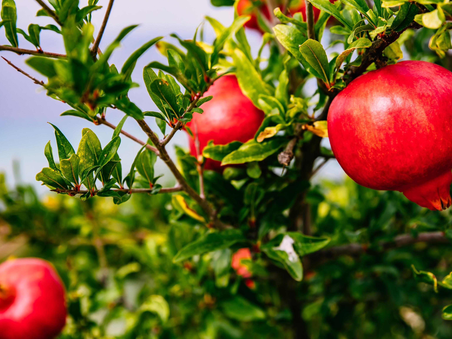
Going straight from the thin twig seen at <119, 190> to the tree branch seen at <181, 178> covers 4.9 centimeters.
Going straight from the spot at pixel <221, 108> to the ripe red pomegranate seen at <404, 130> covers 16.3 centimeters.
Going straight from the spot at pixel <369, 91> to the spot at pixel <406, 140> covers 3.8 centimeters.
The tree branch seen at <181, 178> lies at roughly 36.3 centimeters from the camera.
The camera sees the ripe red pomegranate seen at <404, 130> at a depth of 29.5 centimeters.
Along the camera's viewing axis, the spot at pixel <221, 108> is 42.0 centimeters out.
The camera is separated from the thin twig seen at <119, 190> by 33.9 centimeters.
